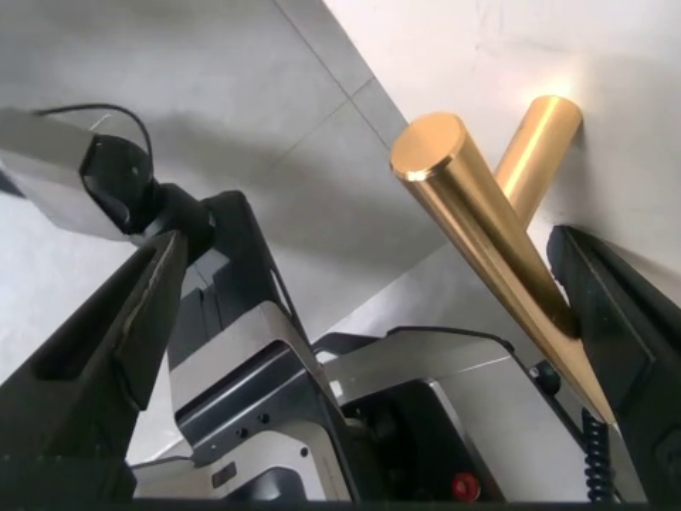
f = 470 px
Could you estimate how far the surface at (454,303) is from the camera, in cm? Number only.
88.6
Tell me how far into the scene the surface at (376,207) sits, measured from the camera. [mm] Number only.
804
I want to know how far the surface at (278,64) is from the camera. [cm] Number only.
58.9
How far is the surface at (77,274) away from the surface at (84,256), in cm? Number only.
3.8
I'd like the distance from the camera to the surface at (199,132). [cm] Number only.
63.9
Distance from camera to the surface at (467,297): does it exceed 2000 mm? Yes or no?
no
